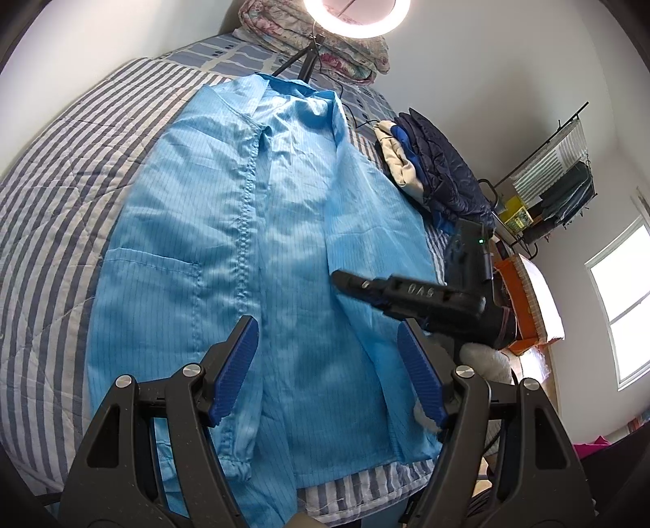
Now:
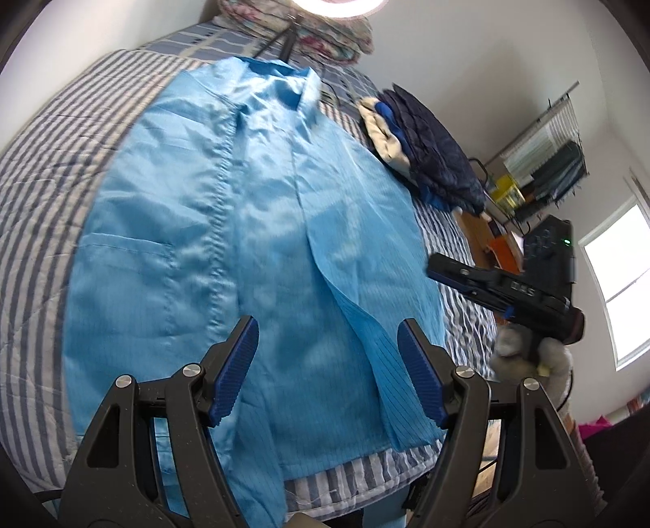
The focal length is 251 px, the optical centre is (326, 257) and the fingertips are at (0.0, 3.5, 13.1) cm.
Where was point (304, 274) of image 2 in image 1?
[323, 297]
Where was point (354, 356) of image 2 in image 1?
[366, 376]
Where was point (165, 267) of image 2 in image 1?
[193, 285]
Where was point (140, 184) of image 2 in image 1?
[167, 202]
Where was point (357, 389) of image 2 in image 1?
[367, 406]
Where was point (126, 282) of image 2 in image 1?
[153, 298]
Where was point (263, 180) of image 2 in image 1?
[285, 203]
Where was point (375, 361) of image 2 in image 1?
[385, 381]
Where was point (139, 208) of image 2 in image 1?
[166, 226]
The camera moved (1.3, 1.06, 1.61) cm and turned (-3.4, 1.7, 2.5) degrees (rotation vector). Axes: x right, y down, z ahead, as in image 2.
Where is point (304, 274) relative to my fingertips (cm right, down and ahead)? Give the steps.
Same point in image 1: (323, 297)
Lens distortion: small
Corrected for the turn = (323, 297) rotated by (3.4, -1.7, -2.5) degrees = (317, 282)
Shift in x = 317 - 304 = 13 px
Pixels from centre = 317 - 326 = -9 px
Depth = (focal length * move right - pixels from centre * move ahead) / shift = (251 * 1.3 - (-9) * 1.61) / 13 = (326.3 - (-14.49)) / 13 = 340.79 / 13 = 26.2 cm
Right of the camera = (x - centre x) * depth / focal length = (304 - 326) * 26.2 / 251 = -2.3 cm
Down from the camera = (y - centre y) * depth / focal length = (274 - 257) * 26.2 / 251 = 1.8 cm
Offset = (right, down, depth) - fingertips = (-2.3, 1.8, 26.2) - (0.0, 3.5, 13.1) = (-2.3, -1.7, 13.1) cm
Would closing now pinch that exact spot? no
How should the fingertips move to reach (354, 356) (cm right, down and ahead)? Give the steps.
Same point in image 1: (366, 376)
Lens distortion: small
Corrected for the turn = (366, 376) rotated by (3.4, -1.7, -2.5) degrees = (362, 356)
Shift in x = 362 - 354 = 8 px, too small to triangulate
Estimated depth ~ 24.5 cm
Right of the camera ~ 2.9 cm
Down from the camera ~ 10.4 cm
Offset = (right, down, depth) - fingertips = (2.9, 10.4, 24.5) - (0.0, 3.5, 13.1) = (2.9, 6.9, 11.4) cm
Would closing now pinch that exact spot? no
